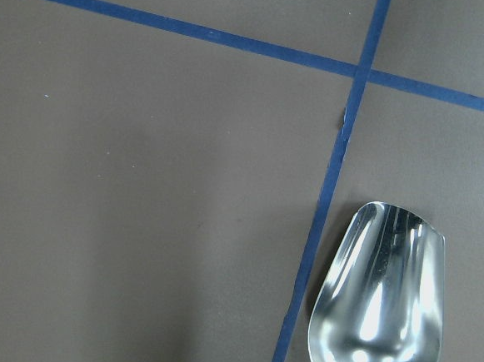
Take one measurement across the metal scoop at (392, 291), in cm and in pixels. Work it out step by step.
Actual size ≈ 9.3 cm
Edges: (321, 290), (442, 293)
Size in pixels = √((442 - 321)² + (293 - 290)²) = 121 px
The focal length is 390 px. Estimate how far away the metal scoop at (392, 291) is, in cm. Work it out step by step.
Distance = focal length × actual size / size in pixels = 390 × 9.3 / 121 = 30.0 cm
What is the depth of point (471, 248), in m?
0.310
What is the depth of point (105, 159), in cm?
31.5
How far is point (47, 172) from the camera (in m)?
0.318
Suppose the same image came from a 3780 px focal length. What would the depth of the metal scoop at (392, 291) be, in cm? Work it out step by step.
Distance = focal length × actual size / size in pixels = 3780 × 9.3 / 121 = 290.5 cm
